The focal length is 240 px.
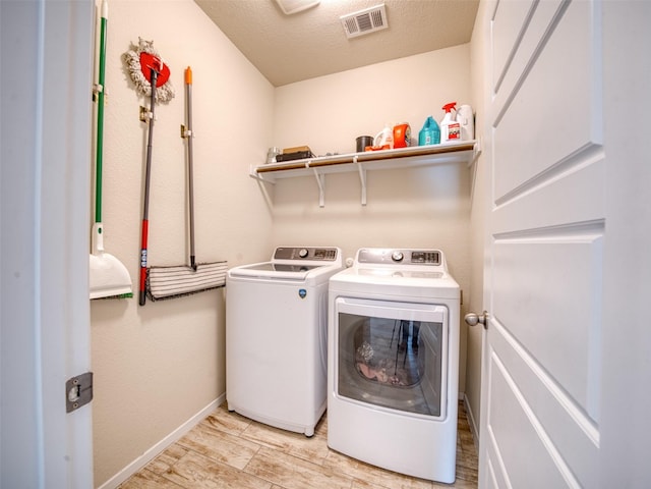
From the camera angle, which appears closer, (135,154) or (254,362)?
(135,154)

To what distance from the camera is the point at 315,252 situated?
83.0 inches

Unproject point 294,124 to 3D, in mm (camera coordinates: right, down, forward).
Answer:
(-306, -1180, 2393)

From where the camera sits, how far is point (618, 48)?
1.05 feet

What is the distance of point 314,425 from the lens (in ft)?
5.02

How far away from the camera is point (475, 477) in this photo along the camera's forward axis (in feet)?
4.11

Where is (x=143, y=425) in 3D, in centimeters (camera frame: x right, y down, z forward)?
(-97, 97, 130)

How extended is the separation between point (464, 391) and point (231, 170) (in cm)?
247

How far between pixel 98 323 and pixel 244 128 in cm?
167

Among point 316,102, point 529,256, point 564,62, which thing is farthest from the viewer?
point 316,102

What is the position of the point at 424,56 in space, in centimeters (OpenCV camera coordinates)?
(81, -153, 198)

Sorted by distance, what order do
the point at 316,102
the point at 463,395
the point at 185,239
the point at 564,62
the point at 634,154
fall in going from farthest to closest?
the point at 316,102 > the point at 463,395 > the point at 185,239 > the point at 564,62 > the point at 634,154

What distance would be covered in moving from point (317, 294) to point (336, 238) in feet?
2.58

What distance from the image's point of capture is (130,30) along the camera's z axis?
1.22 m

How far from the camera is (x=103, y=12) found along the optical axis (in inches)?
42.1

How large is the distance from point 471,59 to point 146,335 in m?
2.82

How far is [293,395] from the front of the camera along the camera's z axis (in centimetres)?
150

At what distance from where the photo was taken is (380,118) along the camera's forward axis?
2098mm

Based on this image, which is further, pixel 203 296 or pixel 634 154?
pixel 203 296

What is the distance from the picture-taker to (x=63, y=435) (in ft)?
1.27

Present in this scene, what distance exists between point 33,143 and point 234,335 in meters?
1.51

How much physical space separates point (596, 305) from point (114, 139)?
1.73 m

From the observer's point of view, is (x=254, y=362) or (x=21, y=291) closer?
(x=21, y=291)
